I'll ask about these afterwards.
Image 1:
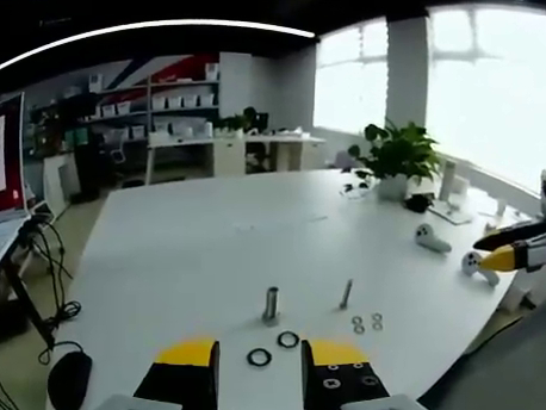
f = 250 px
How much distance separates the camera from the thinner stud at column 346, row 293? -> 41 cm
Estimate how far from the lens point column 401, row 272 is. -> 52 cm
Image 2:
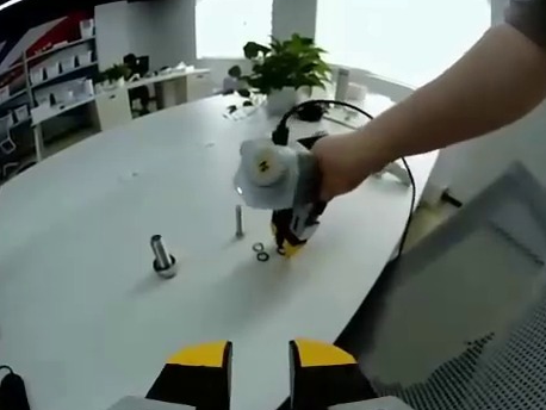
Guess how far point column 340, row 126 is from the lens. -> 93 cm
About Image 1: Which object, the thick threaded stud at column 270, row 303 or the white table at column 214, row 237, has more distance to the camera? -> the white table
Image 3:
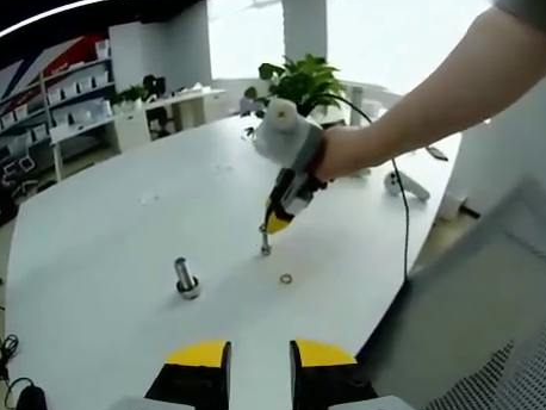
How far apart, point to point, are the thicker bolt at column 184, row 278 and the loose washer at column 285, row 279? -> 15 cm
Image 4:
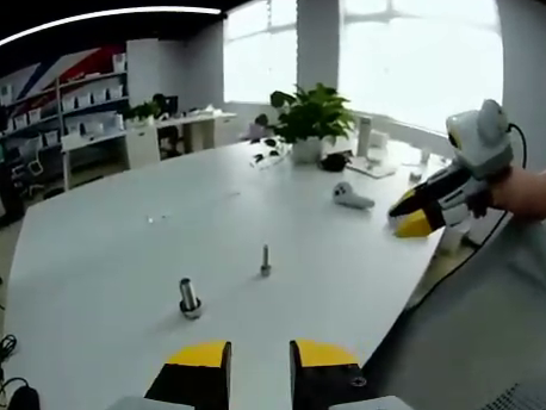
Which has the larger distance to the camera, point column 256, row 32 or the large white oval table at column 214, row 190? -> point column 256, row 32
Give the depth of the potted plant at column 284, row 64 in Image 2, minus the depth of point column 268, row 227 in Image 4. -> 28 cm
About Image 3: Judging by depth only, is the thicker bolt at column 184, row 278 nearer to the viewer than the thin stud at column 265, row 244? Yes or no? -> yes
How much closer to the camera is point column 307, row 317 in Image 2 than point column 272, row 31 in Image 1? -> 425 cm
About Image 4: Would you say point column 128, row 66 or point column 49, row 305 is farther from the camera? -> point column 128, row 66
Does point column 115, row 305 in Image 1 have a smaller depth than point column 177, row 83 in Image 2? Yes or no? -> yes
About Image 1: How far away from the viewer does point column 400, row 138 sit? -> 94 cm
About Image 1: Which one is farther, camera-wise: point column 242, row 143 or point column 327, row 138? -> point column 327, row 138
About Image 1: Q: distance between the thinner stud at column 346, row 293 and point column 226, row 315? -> 21 cm
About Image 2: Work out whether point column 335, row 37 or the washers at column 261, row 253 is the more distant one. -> point column 335, row 37
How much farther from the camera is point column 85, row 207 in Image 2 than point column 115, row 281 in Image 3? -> 10 cm
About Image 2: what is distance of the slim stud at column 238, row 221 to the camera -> 39 cm
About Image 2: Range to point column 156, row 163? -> 62 cm
